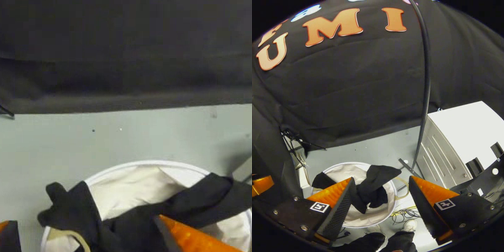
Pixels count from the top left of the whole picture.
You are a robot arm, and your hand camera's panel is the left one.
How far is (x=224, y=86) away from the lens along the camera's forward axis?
3.601 feet

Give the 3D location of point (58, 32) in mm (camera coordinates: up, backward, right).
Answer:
(331, -768, -204)

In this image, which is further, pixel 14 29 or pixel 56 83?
pixel 56 83

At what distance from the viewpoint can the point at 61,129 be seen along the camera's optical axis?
1.114 metres

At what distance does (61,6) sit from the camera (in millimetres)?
686

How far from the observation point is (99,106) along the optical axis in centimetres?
112.4

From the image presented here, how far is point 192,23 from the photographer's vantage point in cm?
78.9

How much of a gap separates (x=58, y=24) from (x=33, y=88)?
34.7 cm

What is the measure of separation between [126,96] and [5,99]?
50.1 cm

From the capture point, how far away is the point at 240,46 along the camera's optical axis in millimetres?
894

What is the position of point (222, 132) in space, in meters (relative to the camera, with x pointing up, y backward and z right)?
(-0.039, -1.218, 0.458)

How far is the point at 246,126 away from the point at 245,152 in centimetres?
16.0

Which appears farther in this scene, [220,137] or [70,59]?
[220,137]

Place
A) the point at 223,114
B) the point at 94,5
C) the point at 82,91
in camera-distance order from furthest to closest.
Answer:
the point at 223,114 > the point at 82,91 > the point at 94,5

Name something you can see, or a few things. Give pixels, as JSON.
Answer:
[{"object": "black garment", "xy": [133, 222]}]

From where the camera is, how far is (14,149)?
102.1 centimetres

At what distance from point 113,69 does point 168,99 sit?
11.97 inches

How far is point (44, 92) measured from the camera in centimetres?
101.5
